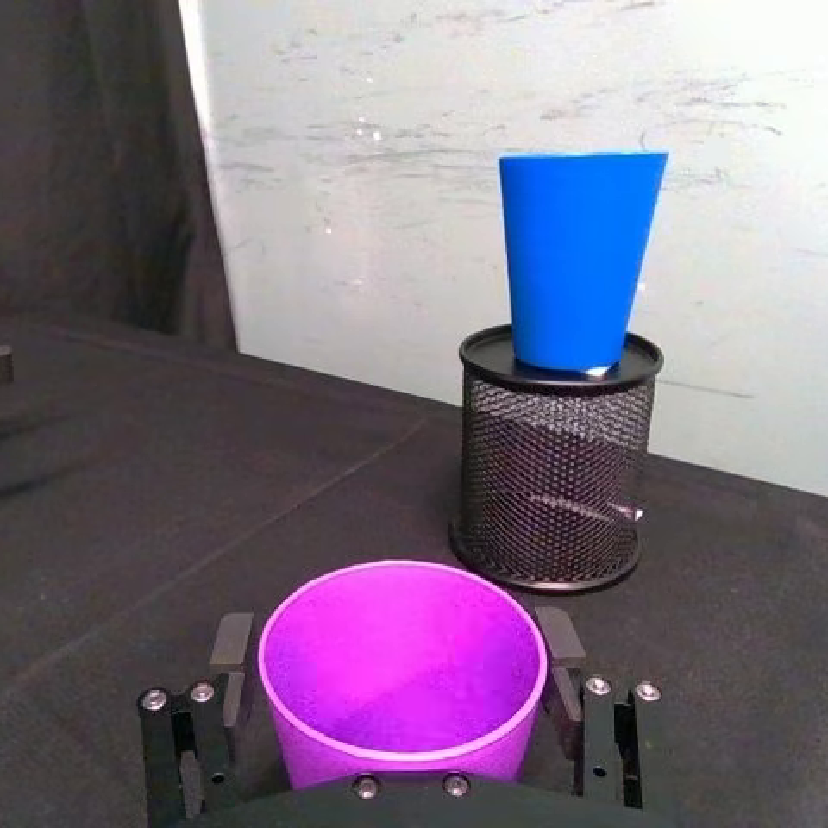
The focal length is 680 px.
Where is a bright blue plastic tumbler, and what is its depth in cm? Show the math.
Location: (580, 261)
Edge pixels: (508, 263), (642, 263)
Size in pixels = 642 - 508 = 134 px
True size: about 5.0 cm
Distance from the camera = focal length * true size / size in pixels = 680 * 5.0 / 134 = 25.4 cm
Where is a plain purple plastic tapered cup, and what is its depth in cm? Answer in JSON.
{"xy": [401, 699], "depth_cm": 17.1}
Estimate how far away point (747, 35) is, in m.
0.526
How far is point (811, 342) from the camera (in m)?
0.565
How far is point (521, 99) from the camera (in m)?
0.661
